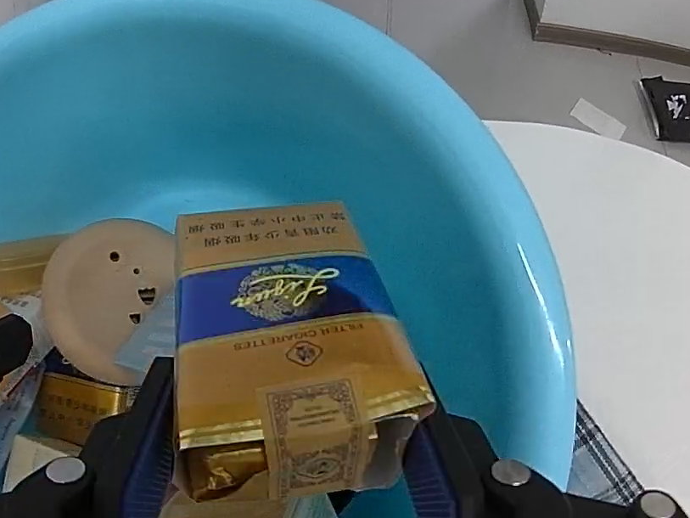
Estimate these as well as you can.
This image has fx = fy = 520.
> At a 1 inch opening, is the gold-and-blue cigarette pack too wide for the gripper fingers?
yes
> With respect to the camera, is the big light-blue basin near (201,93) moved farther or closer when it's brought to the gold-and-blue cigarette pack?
closer
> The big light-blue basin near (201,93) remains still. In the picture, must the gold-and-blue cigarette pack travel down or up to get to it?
up
